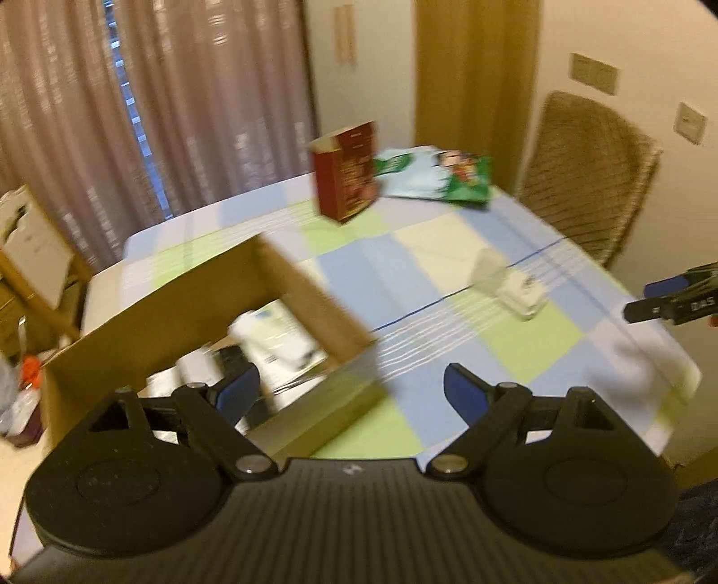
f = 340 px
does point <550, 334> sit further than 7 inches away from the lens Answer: Yes.
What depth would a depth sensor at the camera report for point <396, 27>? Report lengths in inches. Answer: In this image, the depth of point <396, 27> is roughly 26.7 inches.
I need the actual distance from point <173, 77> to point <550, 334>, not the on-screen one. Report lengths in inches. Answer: Point <550, 334> lies at a distance from point <173, 77> of about 61.2 inches.
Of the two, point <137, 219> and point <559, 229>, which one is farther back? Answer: Given point <137, 219> and point <559, 229>, the farther one from the lens is point <137, 219>.
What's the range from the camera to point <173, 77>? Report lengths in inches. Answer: The estimated depth of point <173, 77> from the camera is 41.9 inches.
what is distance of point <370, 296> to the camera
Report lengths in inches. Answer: The estimated depth of point <370, 296> from the camera is 19.1 inches.
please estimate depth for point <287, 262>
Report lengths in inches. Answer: Point <287, 262> appears at a camera distance of 14.1 inches.
